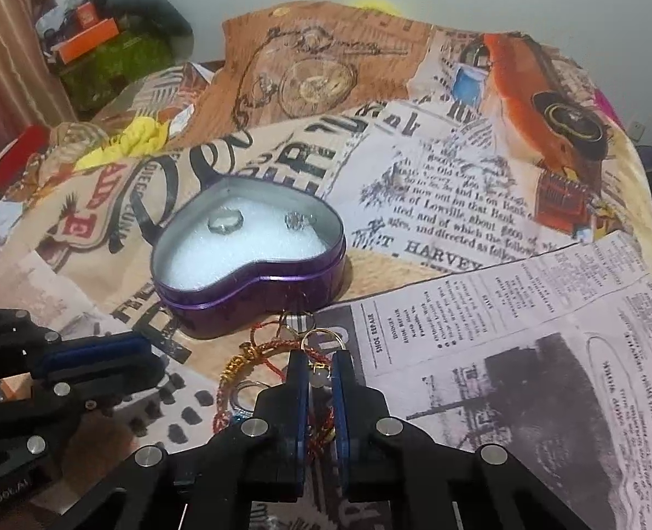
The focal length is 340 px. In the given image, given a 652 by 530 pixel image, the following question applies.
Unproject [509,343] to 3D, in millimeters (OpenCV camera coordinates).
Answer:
(94, 39, 150)

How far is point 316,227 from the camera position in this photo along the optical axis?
18.4 cm

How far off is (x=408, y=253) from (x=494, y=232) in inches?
2.54

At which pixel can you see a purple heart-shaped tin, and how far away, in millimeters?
(270, 289), 161 millimeters

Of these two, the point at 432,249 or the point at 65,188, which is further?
the point at 65,188

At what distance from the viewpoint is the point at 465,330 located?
0.518ft

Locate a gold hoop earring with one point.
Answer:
(322, 344)

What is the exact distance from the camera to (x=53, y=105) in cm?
116.6

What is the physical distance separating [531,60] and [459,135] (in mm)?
386

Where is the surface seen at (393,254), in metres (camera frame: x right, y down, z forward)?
(0.040, -0.006, 0.196)

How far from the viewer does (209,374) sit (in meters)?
0.148

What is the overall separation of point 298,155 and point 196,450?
22.4 cm

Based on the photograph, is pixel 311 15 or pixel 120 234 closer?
pixel 120 234

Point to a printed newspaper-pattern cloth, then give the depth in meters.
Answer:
(516, 300), 0.168 meters

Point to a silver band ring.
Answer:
[226, 222]

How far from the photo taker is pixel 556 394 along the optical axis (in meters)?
0.127

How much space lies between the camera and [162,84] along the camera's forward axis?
86.6cm

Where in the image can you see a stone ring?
(298, 220)

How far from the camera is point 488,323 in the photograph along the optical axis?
6.29 inches

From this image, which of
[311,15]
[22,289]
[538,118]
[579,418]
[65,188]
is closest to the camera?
[579,418]

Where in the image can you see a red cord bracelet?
(264, 355)

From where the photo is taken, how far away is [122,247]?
0.807 ft

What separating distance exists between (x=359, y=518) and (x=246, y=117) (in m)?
0.529
